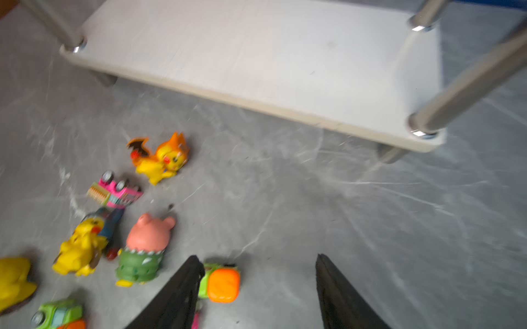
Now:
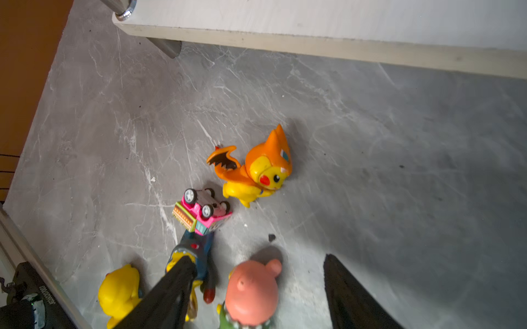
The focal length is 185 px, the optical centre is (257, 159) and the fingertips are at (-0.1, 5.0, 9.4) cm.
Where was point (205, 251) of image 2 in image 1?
[114, 220]
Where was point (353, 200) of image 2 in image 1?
[222, 177]
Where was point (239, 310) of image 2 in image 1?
[137, 240]
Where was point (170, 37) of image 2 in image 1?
[109, 72]
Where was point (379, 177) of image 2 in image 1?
[237, 163]
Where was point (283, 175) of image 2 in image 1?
[180, 158]
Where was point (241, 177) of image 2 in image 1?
[151, 158]
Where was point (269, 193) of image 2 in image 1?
[171, 173]
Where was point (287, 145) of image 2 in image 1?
[185, 143]
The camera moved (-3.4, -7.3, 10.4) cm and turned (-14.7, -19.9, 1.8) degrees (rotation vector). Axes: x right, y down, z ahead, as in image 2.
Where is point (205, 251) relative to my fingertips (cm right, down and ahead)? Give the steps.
In image 1: (114, 220)
Lens distortion: small
Without the rotation = (114, 220) rotated by (14.7, 19.9, -1.8) degrees = (202, 167)
Disparity in y = 167 - 251 = -84 px
Pixels from centre = 167 - 159 = 8 px
Depth = (focal length * move down - pixels from centre * move ahead) / disparity = (185 * (-7.3) - 8 * 10.4) / (-84) = (-1350.5 - 83.2) / (-84) = -1433.7 / (-84) = 17.1 cm
Right of the camera ~ -4.8 cm
Down from the camera ~ 8.0 cm
From the fingertips = (right, down, depth) - fingertips = (-4.8, 8.0, 17.1) - (-0.1, 5.0, 9.4) = (-4.7, 3.0, 7.7) cm
Between the fingers? no
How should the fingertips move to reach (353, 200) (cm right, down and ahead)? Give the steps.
In image 1: (222, 177)
Lens distortion: small
Without the rotation = (222, 177) rotated by (14.7, 19.9, -1.8) degrees = (287, 129)
Disparity in y = 129 - 200 = -71 px
Pixels from centre = 129 - 159 = -30 px
Depth = (focal length * move down - pixels from centre * move ahead) / disparity = (185 * (-7.3) - (-30) * 10.4) / (-71) = (-1350.5 - (-312)) / (-71) = -1038.5 / (-71) = 14.6 cm
Right of the camera = (x - centre x) * depth / focal length = (353 - 257) * 14.6 / 185 = 7.6 cm
Down from the camera = (y - centre y) * depth / focal length = (200 - 159) * 14.6 / 185 = 3.2 cm
From the fingertips = (right, down, depth) - fingertips = (7.6, 3.2, 14.6) - (-0.1, 5.0, 9.4) = (7.7, -1.8, 5.2) cm
Between the fingers? no
